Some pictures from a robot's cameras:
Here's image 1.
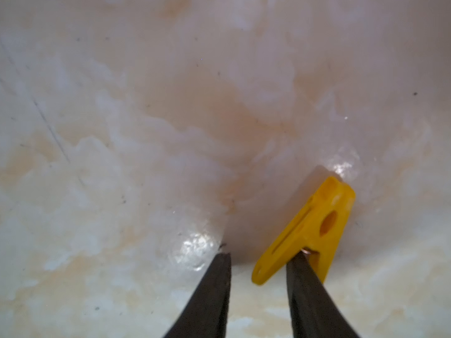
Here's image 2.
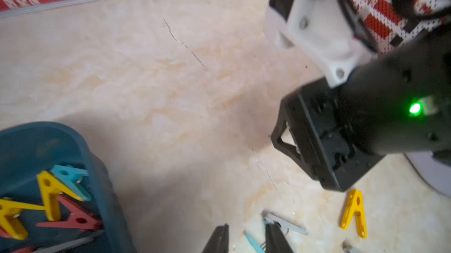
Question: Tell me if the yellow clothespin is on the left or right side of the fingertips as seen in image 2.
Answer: Right.

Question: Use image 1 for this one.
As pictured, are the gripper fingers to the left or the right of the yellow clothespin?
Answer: Left.

